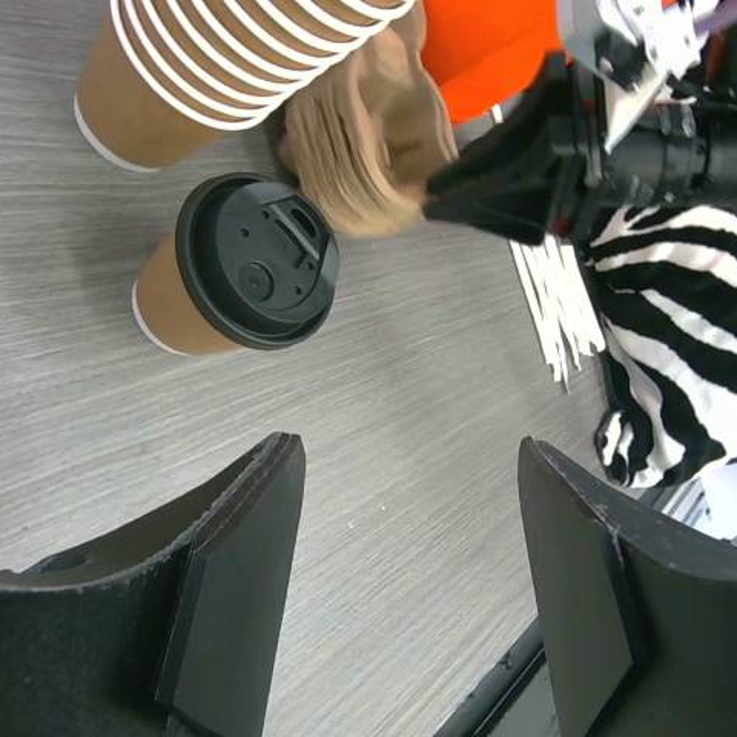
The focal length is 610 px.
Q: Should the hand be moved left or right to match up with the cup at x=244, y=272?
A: left
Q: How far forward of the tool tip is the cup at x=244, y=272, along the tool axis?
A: about 13.5 cm
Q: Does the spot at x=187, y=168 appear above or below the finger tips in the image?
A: above
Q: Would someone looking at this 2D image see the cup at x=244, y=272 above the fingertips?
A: yes
